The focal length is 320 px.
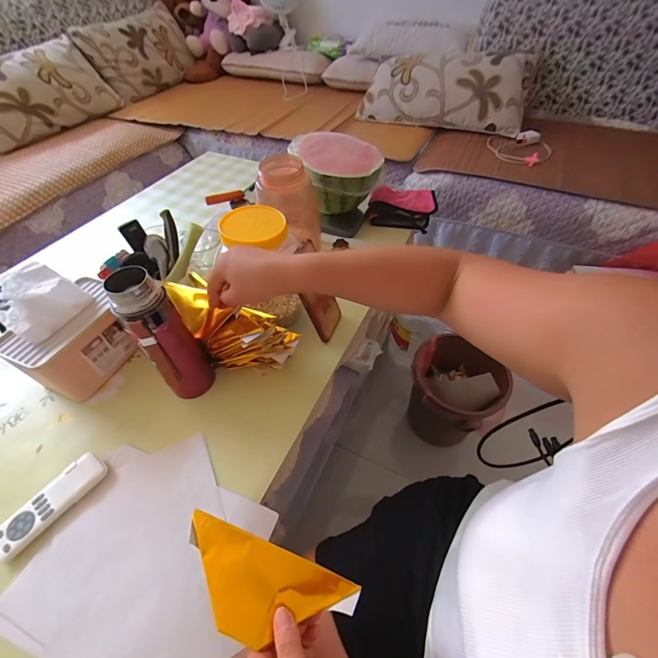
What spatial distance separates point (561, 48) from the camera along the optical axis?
1336 mm

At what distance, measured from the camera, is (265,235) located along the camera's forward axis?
45.4 centimetres

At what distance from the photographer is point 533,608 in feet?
0.78

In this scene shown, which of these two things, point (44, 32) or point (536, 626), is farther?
point (44, 32)

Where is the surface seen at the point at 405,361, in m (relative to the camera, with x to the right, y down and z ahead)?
(0.257, 0.108, 1.090)

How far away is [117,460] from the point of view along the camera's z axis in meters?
0.44

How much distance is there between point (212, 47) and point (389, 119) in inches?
46.89

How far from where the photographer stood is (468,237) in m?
1.14

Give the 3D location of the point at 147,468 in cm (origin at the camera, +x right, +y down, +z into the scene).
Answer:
(-24.2, 18.7, 43.2)

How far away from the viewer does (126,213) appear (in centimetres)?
89.0

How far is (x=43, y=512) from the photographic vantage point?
39.3 cm

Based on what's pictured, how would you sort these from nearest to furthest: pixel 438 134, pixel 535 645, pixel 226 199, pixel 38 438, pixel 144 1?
pixel 535 645 < pixel 38 438 < pixel 226 199 < pixel 438 134 < pixel 144 1

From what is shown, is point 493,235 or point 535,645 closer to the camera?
point 535,645

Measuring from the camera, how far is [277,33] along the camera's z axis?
1.67 m

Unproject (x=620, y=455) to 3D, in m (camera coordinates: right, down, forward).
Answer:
(0.185, 0.080, 0.204)

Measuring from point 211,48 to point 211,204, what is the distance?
158.9 cm

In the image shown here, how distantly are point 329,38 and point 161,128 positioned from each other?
100.8 centimetres

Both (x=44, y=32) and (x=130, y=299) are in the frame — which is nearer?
(x=130, y=299)

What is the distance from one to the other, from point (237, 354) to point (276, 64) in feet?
6.05

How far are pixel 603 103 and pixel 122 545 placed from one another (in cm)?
203.3

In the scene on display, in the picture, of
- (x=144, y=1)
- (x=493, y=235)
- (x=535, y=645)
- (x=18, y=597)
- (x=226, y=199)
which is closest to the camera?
(x=535, y=645)

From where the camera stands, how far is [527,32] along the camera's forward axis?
53.95 inches

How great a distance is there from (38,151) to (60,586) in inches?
63.79
